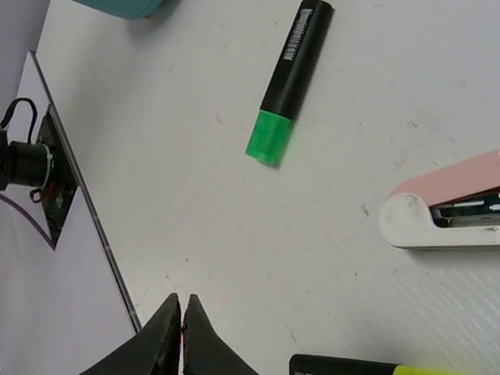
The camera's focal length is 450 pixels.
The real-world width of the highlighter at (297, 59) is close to 0.024 metres.
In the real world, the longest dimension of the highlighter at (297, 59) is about 0.105 metres.
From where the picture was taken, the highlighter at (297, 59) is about 0.288 metres away.
